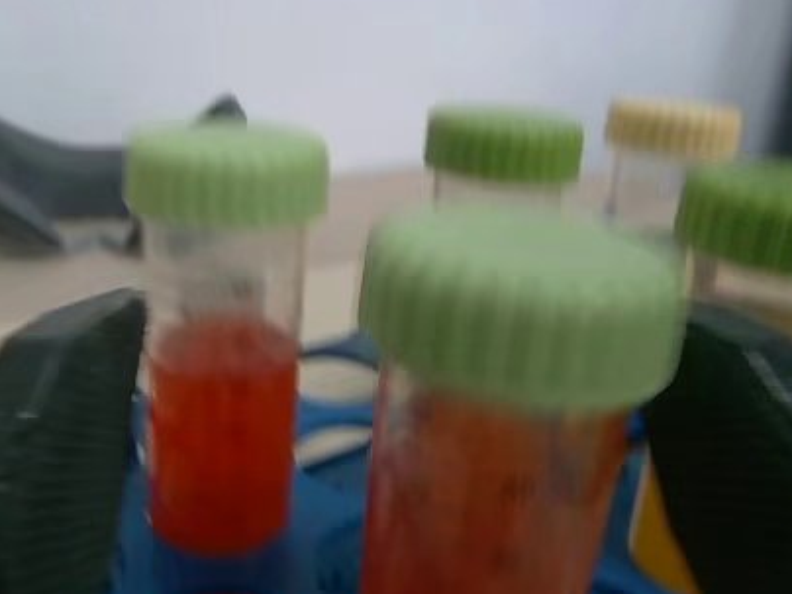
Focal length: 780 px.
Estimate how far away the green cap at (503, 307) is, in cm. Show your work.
Physical size ~ 3.1 cm
Edges: (360, 287), (683, 333)
Size in the image = sqrt((683 - 360)**2 + (333 - 287)**2) = 326 px
Depth = focal length * physical size / size in the image = 780 * 3.1 / 326 = 7.4 cm
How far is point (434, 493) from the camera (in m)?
0.080
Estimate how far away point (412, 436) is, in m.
0.080
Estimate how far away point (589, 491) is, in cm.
7.8
